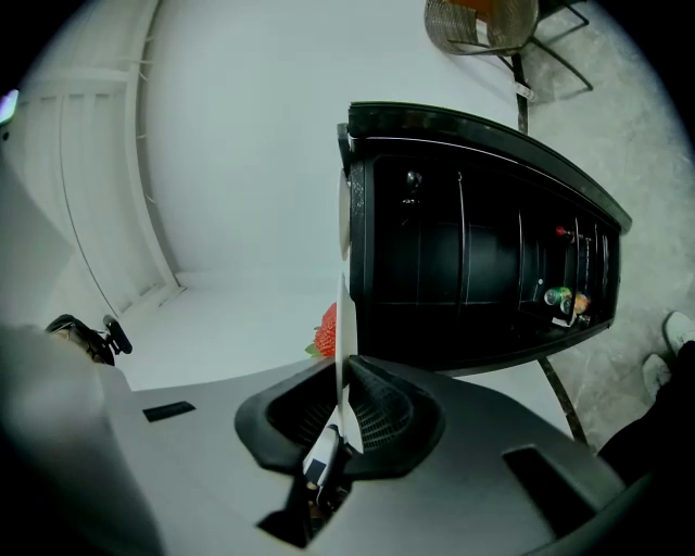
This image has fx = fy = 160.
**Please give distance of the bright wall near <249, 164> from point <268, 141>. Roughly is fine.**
6 inches

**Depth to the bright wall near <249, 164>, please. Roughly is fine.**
27 inches

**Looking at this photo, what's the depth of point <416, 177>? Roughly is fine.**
9 inches

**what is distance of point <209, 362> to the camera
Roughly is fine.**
24 inches

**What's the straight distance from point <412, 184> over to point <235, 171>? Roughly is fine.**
38 inches

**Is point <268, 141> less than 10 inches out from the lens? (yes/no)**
No

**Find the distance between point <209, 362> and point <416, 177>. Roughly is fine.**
42 inches

